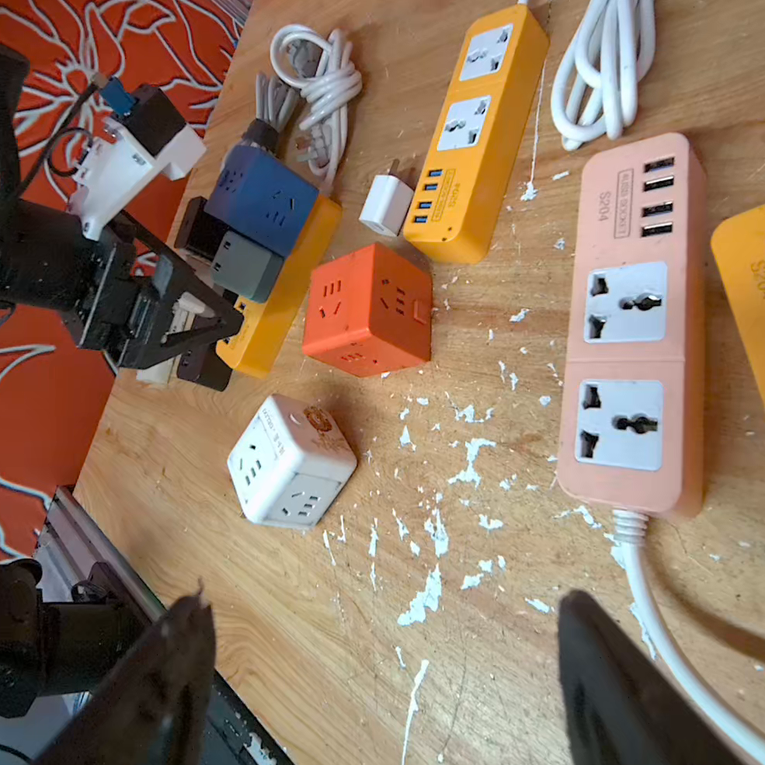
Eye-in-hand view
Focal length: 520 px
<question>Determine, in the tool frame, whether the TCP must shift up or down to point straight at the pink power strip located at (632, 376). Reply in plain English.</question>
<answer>In the gripper frame, pointing straight at the pink power strip located at (632, 376) requires the gripper to move down.</answer>
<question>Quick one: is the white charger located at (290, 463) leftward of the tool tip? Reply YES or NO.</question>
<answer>YES.</answer>
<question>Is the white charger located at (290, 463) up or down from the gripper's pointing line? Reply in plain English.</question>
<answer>For pointing at the white charger located at (290, 463), the required vertical shift in the tool frame is down.</answer>
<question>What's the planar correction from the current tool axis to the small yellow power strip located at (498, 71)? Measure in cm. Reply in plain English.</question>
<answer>In the gripper's frame, pointing the fingers straight at the small yellow power strip located at (498, 71) calls for a shift of 7.1 centimeters to the right and 7.4 centimeters up.</answer>
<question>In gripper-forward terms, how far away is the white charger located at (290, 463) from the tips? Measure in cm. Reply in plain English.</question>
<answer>The remaining forward travel before the fingers are even with the white charger located at (290, 463) is 18.1 centimeters.</answer>
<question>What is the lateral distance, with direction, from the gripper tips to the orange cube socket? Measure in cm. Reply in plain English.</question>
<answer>In the left-right direction, the orange cube socket is displaced from the claw by 1.0 centimeters to the left.</answer>
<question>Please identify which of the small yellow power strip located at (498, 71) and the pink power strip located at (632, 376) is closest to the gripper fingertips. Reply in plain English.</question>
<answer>Among the small yellow power strip located at (498, 71) and the pink power strip located at (632, 376), the end effector's fingertips are closer to the pink power strip.</answer>
